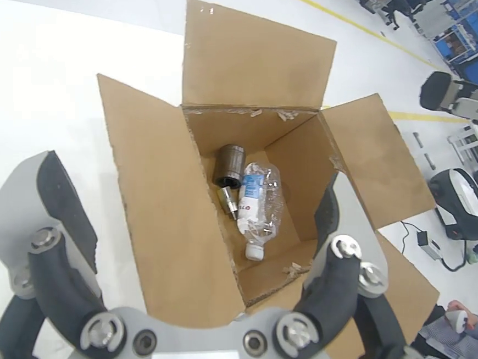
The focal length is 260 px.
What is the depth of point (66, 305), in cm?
6.6
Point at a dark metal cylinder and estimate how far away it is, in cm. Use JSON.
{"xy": [230, 163], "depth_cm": 48.2}
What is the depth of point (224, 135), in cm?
43.8
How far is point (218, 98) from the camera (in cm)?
34.1
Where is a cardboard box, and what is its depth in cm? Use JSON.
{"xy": [254, 76], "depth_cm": 36.5}
